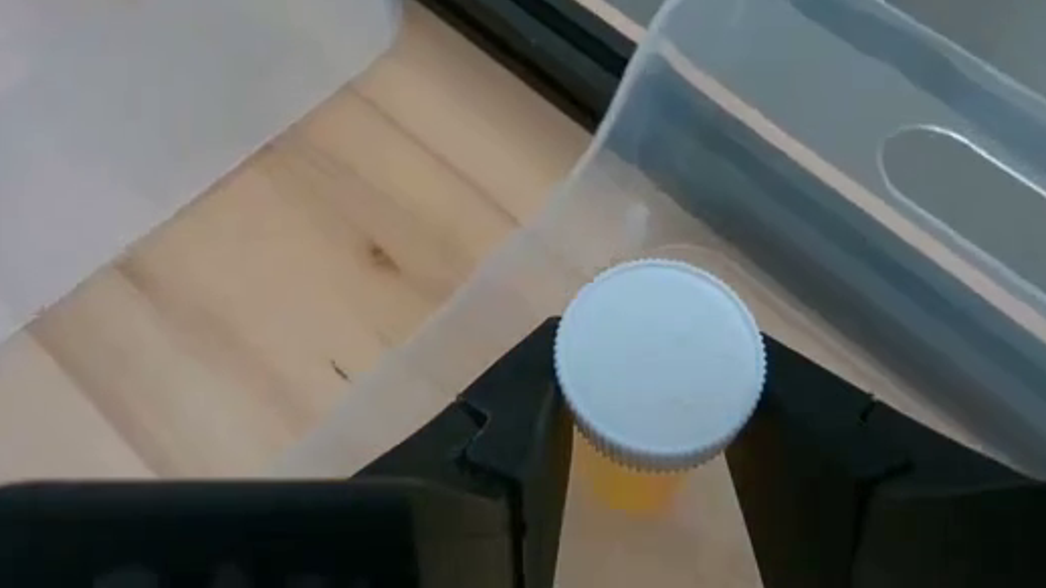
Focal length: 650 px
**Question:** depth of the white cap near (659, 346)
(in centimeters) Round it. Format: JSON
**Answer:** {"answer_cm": 8}

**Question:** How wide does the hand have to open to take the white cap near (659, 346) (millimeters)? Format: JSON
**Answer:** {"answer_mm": 25}

